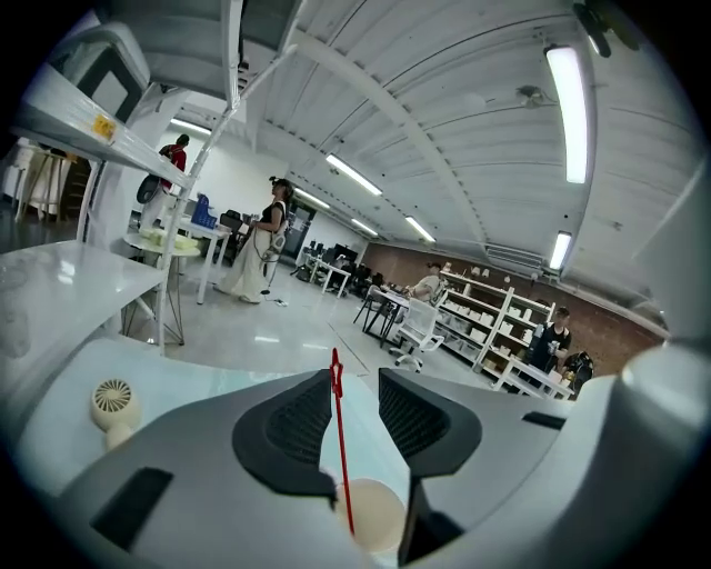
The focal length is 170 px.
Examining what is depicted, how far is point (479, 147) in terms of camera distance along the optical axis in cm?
140.8

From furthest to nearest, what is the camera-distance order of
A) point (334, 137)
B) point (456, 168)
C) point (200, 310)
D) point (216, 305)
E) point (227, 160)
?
point (227, 160)
point (334, 137)
point (456, 168)
point (216, 305)
point (200, 310)

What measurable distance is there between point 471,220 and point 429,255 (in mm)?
2091

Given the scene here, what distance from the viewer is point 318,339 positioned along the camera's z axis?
6.278ft

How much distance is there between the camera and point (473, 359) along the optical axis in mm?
3172

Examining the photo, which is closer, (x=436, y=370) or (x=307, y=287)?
(x=436, y=370)

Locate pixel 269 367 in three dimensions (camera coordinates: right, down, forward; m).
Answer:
(-0.681, 0.648, 1.150)

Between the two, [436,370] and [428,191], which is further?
[428,191]

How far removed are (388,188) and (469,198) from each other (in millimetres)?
1763

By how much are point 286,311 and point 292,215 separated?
334.6 cm

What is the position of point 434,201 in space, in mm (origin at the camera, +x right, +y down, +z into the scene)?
(1657, -1755, 3142)

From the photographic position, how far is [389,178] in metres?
3.06

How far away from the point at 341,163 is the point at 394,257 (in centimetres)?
354.0

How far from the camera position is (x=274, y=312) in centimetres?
203.5

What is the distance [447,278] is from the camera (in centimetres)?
431.1

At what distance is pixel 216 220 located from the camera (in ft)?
4.59

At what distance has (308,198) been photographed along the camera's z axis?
4551 millimetres

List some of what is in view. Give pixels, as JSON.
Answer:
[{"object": "stick", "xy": [341, 457]}, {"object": "cup", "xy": [377, 521]}]
